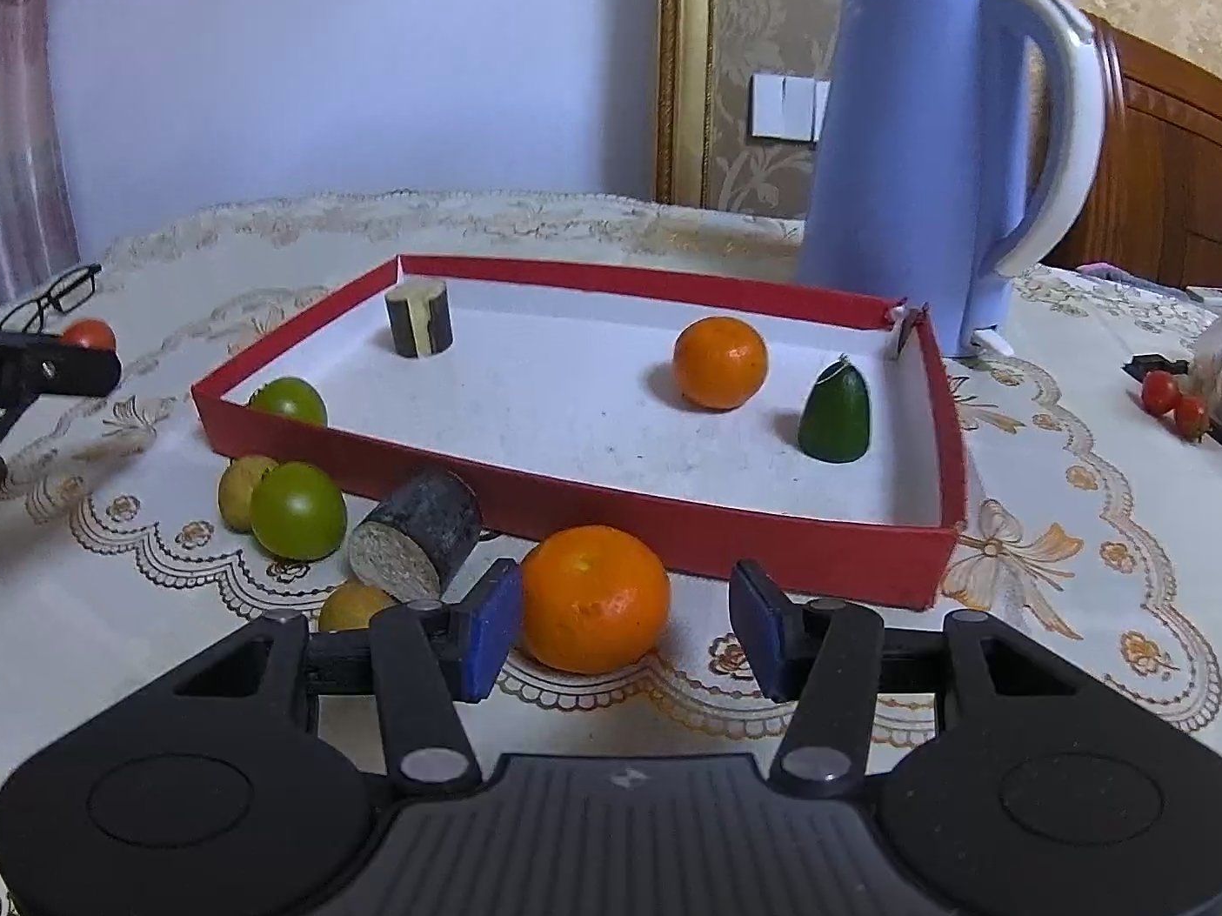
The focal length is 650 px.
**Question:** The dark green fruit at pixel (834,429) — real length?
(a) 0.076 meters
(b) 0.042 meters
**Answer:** (b)

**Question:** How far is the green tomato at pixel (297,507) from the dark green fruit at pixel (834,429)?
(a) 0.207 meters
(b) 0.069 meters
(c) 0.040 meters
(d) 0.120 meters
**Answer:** (a)

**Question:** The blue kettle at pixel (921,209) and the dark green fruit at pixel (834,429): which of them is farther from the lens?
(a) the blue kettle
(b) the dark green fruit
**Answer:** (a)

